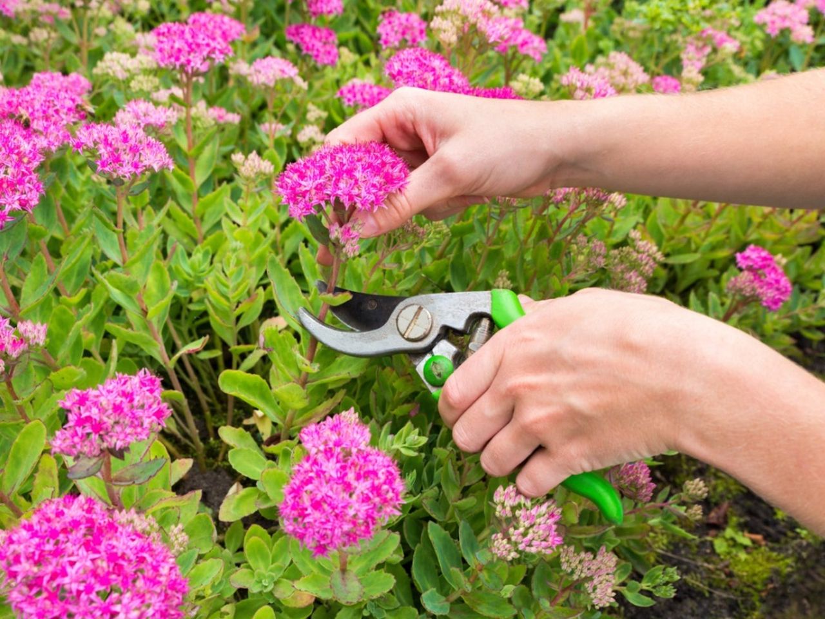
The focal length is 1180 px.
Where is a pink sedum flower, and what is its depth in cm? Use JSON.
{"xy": [340, 488], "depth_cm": 55.0}
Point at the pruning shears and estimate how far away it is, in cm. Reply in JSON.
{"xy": [436, 345], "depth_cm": 64.2}
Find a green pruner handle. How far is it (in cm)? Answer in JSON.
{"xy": [572, 483], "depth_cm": 61.3}
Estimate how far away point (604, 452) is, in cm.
57.4
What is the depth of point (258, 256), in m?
0.79
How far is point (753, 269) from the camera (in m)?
0.89
